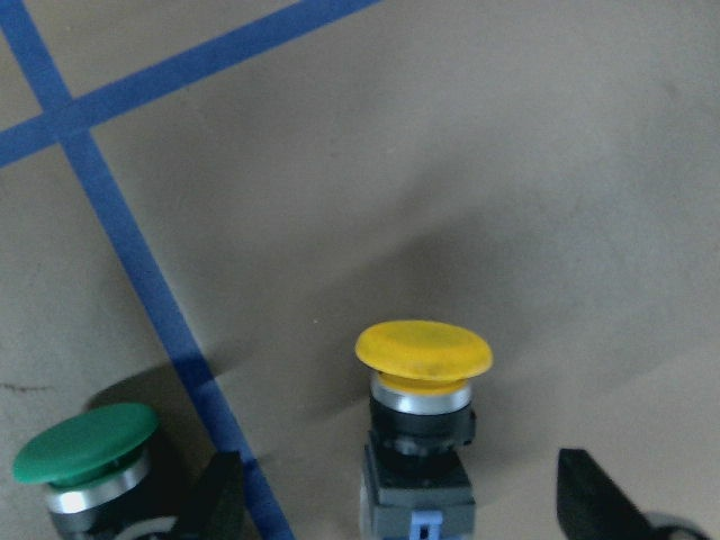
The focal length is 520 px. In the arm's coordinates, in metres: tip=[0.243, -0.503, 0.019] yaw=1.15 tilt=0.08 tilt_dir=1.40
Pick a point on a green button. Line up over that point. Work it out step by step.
Green button: at (91, 444)
Where the gripper would land: (403, 458)
Gap right in the picture ≈ -0.089 m
Gap up in the picture ≈ 0.011 m
Picture right, in the arm's axes = (cos(yaw), sin(yaw)) = (cos(1.15), sin(1.15)) = (0.408, 0.913)
Picture up, in the arm's axes = (-sin(yaw), cos(yaw)) = (-0.913, 0.408)
Move = gap right · picture right + gap up · picture up = -0.089 · (0.408, 0.913) + 0.011 · (-0.913, 0.408) = (-0.046, -0.077) m
Goal = tip + move = (0.243, -0.503) + (-0.046, -0.077) = (0.197, -0.580) m
Distance to move = √((-0.046)² + (-0.077)²) = 0.090 m
Already lined up (within 0.02 m)? 0.090 ≥ 0.02, so no
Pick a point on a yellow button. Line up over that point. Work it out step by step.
Yellow button: at (441, 353)
Where the gripper would land: (403, 458)
Gap right in the picture ≈ 0.008 m
Gap up in the picture ≈ 0.036 m
Picture right, in the arm's axes = (cos(yaw), sin(yaw)) = (cos(1.15), sin(1.15)) = (0.408, 0.913)
Picture up, in the arm's axes = (-sin(yaw), cos(yaw)) = (-0.913, 0.408)
Move = gap right · picture right + gap up · picture up = 0.008 · (0.408, 0.913) + 0.036 · (-0.913, 0.408) = (-0.030, 0.022) m
Goal = tip + move = (0.243, -0.503) + (-0.030, 0.022) = (0.213, -0.481) m
Distance to move = √((-0.030)² + 0.022²) = 0.037 m
Already lined up (within 0.02 m)? 0.037 ≥ 0.02, so no
